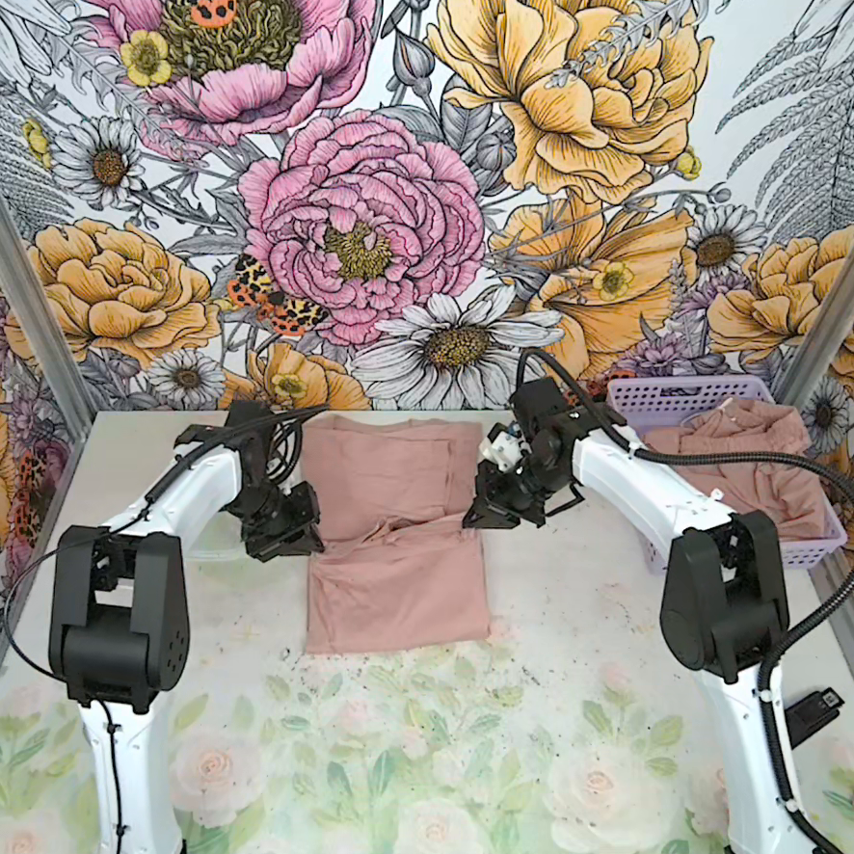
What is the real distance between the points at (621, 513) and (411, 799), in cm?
41.6
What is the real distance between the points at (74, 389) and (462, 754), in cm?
83.7
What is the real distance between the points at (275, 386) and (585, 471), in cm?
64.1
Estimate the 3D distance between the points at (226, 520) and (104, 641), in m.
0.28
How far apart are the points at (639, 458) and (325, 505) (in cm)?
53.3
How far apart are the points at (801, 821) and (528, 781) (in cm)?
30.0
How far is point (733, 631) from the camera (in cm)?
63.6
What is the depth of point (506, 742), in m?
0.89
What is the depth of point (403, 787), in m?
0.85
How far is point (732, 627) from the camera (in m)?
0.63
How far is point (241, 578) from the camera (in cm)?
104.2
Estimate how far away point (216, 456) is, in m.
0.71
